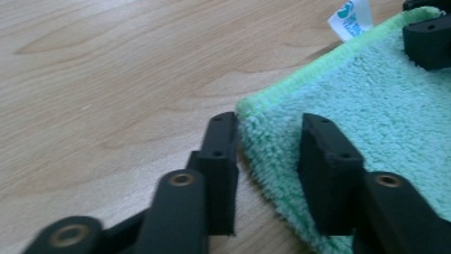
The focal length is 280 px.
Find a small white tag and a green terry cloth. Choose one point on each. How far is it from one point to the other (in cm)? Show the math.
Small white tag: pixel (351, 21), depth ≈ 12.4 cm
Green terry cloth: pixel (433, 125), depth ≈ 11.5 cm
Difference in the image plane ≈ 5.6 cm
Depth difference = 12.4 - 11.5 = 0.9 cm
Distance = sqrt(difference in the image plane^2 + depth difference^2) = sqrt(5.6^2 + 0.9^2) = 5.7 cm
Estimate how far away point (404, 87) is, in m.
0.12
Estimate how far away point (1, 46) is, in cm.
11.5
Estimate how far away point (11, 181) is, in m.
0.10
